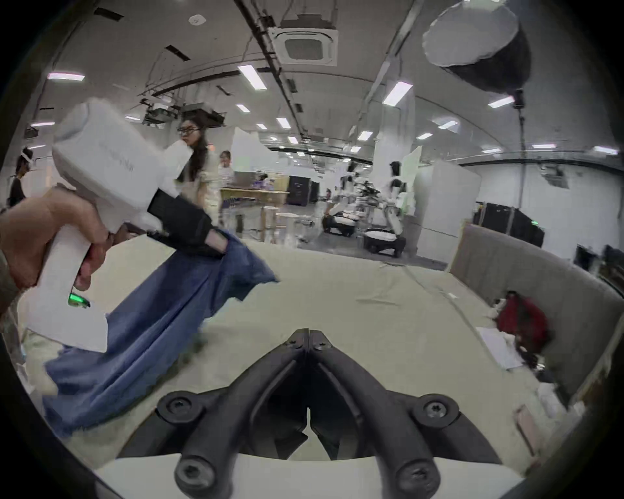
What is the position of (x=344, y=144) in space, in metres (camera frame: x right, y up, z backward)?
(1.413, 4.677, -7.271)

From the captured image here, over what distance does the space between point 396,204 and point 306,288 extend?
272.1 centimetres

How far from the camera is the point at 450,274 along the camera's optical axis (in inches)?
38.76

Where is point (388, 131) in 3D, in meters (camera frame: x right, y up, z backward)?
(2.460, 3.801, -4.816)

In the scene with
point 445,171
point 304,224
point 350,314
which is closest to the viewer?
point 350,314

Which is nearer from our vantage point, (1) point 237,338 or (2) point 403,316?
(1) point 237,338

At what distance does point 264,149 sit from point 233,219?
19.325 ft

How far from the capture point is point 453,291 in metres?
0.725

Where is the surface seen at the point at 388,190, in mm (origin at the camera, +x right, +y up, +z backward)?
(1220, 941, -2687)

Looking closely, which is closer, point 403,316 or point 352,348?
point 352,348

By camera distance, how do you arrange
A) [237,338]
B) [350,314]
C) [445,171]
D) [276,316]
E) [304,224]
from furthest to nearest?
[304,224]
[445,171]
[350,314]
[276,316]
[237,338]

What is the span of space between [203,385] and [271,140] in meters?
8.795

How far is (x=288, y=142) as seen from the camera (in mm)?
7352

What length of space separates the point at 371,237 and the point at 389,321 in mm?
2473

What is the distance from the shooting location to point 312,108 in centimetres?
615.6

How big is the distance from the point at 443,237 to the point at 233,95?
26.530 feet

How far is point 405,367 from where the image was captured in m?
0.330

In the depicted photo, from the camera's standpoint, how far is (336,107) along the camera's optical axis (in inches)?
230.37

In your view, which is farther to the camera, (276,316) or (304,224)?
(304,224)

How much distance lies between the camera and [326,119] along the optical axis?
6.693 meters

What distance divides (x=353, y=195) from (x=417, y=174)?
1.411 metres

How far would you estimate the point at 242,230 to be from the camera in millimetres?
2947

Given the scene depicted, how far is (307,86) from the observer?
489.4 centimetres
